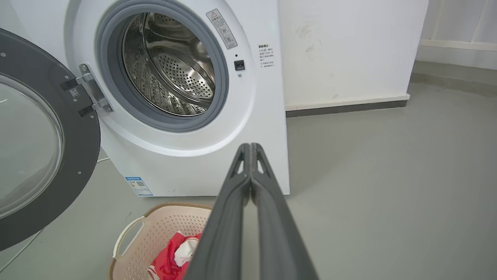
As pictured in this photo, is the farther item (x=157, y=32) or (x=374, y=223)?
(x=157, y=32)

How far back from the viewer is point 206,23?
0.40 metres

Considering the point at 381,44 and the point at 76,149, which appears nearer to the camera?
the point at 76,149

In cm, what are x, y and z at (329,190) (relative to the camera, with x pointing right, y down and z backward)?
(30.4, 19.3, -69.6)

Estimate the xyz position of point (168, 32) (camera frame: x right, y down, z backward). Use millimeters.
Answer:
(-319, -431, -766)

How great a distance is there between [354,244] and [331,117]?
27.72 inches

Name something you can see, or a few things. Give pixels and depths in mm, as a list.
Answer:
- door (84,156): 501 mm

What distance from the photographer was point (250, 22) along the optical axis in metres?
0.38

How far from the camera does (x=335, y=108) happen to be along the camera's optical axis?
108.4 cm

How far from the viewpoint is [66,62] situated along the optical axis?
0.47 m

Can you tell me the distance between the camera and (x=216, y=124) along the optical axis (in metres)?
0.55

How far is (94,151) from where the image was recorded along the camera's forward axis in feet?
1.72

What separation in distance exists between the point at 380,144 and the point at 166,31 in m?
1.03

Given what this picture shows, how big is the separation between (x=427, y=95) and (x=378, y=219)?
974 millimetres

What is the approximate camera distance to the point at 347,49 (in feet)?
2.96

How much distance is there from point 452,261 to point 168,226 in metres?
0.79

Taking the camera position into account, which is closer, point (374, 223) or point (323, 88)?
point (374, 223)

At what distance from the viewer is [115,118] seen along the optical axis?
0.58 m
